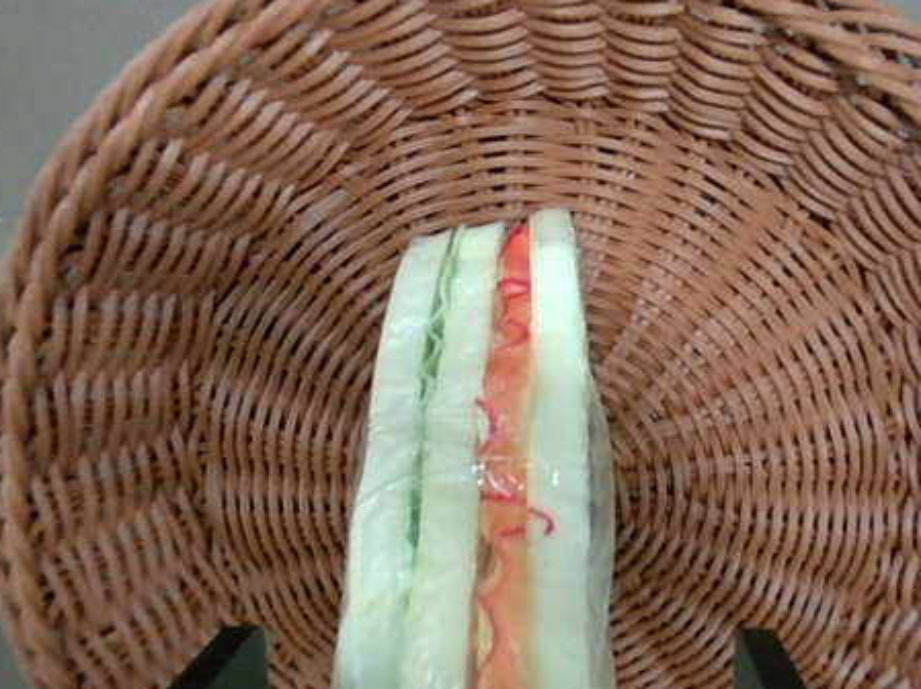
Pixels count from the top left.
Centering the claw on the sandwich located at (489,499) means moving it 3 mm left and 29 mm up.
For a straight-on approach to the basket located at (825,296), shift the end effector 87 mm right and 66 mm up.
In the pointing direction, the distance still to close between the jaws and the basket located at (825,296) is 76 mm.
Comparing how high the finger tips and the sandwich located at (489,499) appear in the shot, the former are lower.
